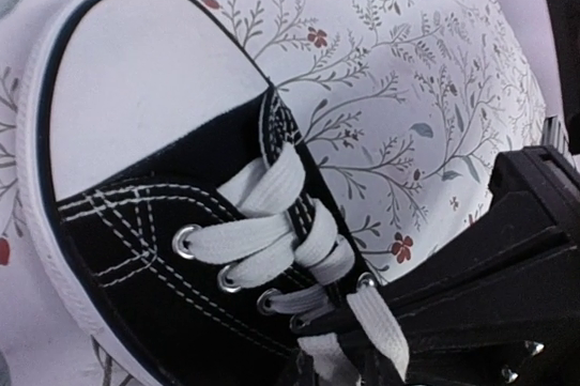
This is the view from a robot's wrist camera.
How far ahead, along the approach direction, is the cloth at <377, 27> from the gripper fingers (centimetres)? 18.8
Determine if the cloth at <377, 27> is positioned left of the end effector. no
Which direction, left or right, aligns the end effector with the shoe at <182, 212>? left
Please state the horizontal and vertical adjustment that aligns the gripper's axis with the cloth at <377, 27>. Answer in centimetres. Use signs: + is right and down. (2.4, -8.1)
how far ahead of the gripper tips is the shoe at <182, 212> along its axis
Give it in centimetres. 0.9
